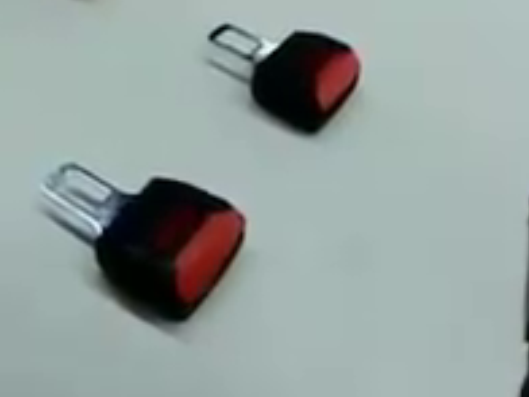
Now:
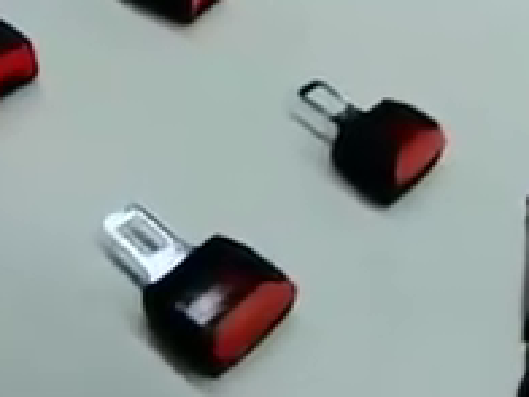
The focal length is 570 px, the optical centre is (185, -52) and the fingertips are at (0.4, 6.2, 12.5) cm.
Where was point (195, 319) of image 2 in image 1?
[153, 263]
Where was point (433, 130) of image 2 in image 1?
[346, 55]
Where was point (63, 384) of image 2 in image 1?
[33, 351]
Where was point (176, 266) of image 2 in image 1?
[120, 215]
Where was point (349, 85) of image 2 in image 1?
[257, 26]
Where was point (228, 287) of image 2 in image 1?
[178, 227]
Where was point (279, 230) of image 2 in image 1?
[212, 165]
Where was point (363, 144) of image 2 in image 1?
[280, 78]
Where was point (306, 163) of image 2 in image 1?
[226, 102]
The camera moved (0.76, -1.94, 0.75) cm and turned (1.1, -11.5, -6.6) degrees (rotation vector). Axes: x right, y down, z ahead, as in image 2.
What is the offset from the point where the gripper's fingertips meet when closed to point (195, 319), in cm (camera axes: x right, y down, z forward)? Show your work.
Same point in image 1: (153, 263)
Lens distortion: too large to triangulate
Depth by eye: about 18.2 cm
Right of the camera: about 0.4 cm
Down from the camera: about 14.0 cm
Offset = (right, down, depth) - fingertips = (0.4, 14.0, 18.2) - (0.4, 6.2, 12.5) = (0.0, 7.8, 5.7) cm
If I closed now, would that point be between the fingertips? no
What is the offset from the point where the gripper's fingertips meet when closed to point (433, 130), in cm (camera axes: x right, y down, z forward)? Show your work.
Same point in image 1: (346, 55)
Lens distortion: too large to triangulate
Depth by eye: about 26.9 cm
Right of the camera: about 13.0 cm
Down from the camera: about 9.6 cm
Offset = (right, down, depth) - fingertips = (13.0, 9.6, 26.9) - (0.4, 6.2, 12.5) = (12.6, 3.4, 14.4) cm
If I closed now, would that point be between the fingertips? no
